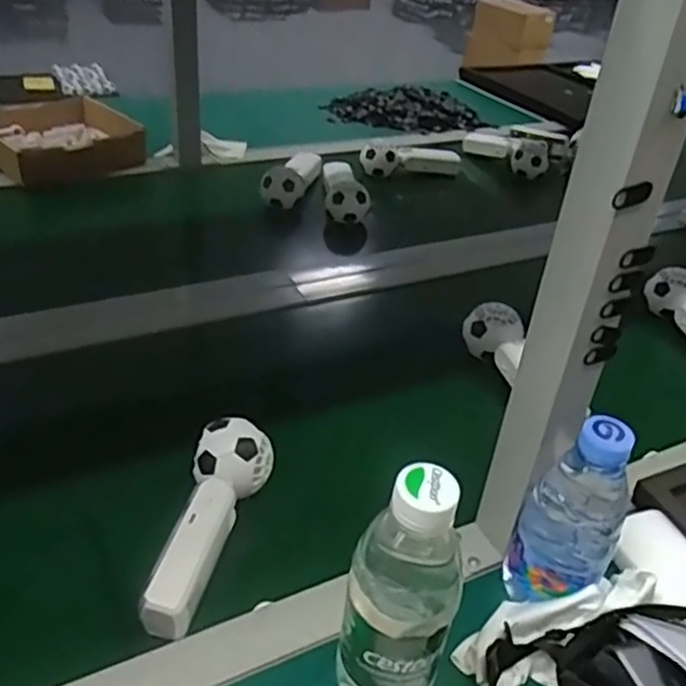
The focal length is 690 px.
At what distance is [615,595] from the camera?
1.559 feet

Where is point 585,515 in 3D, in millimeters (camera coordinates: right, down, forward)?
(155, 110, 444)

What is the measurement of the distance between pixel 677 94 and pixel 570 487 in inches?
9.54

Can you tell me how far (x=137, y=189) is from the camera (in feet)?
3.723

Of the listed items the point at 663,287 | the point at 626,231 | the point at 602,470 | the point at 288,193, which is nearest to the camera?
the point at 626,231

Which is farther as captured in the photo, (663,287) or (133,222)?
(133,222)

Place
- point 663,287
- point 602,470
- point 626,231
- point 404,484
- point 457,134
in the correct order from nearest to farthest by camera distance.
1. point 404,484
2. point 626,231
3. point 602,470
4. point 663,287
5. point 457,134

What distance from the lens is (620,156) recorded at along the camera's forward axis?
363 millimetres

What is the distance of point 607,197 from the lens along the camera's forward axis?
0.374 m

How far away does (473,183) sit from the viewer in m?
1.264

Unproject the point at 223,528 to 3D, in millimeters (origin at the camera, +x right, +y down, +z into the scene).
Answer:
(-87, 135, 506)

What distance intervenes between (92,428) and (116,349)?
5.38 inches

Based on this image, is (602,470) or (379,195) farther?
(379,195)

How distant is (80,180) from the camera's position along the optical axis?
107.3 centimetres

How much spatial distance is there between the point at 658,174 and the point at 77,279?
0.987 metres

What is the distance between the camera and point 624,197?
0.372 metres

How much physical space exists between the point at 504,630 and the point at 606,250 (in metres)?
0.256

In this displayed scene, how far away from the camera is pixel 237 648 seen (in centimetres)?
47.2

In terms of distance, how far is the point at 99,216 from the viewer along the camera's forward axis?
112.1 centimetres

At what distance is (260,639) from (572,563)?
218mm

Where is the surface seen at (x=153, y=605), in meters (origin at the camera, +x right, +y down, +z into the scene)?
(-0.122, 0.168, 0.445)

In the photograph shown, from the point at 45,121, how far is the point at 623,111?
107.9 centimetres

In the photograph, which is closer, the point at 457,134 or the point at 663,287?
the point at 663,287
